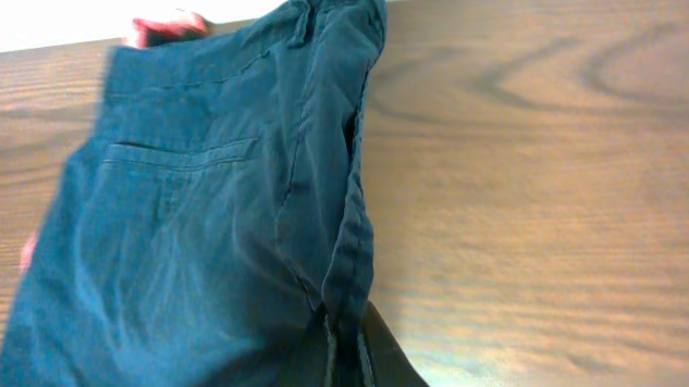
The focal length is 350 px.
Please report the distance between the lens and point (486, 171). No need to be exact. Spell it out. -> thirty-one centimetres
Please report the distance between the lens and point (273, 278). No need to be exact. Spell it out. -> thirty-two centimetres
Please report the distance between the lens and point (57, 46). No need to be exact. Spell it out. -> forty centimetres
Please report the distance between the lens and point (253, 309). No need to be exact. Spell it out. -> thirty-one centimetres
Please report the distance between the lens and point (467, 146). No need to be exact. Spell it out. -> thirty-two centimetres
